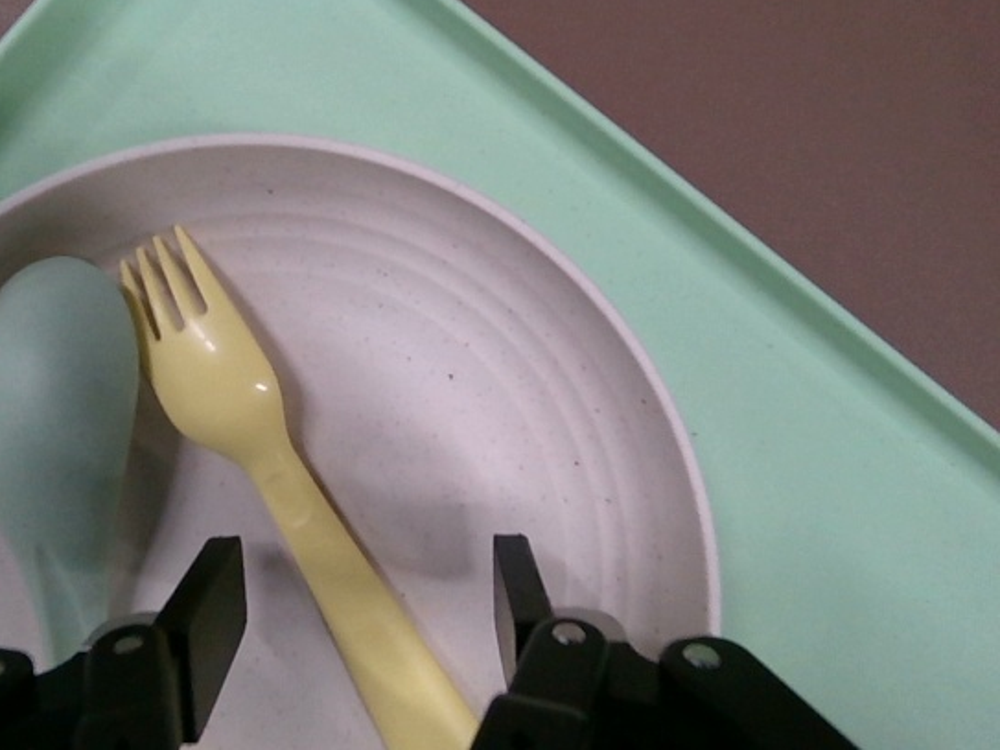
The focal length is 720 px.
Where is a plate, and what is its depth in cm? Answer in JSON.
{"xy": [474, 398], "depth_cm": 17.4}
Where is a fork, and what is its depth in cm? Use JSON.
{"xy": [212, 376], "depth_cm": 15.7}
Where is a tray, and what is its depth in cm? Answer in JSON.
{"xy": [229, 4], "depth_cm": 18.4}
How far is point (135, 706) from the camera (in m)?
0.093
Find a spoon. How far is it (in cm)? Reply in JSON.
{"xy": [52, 363], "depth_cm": 14.6}
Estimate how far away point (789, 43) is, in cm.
19.1
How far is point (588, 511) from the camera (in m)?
0.173
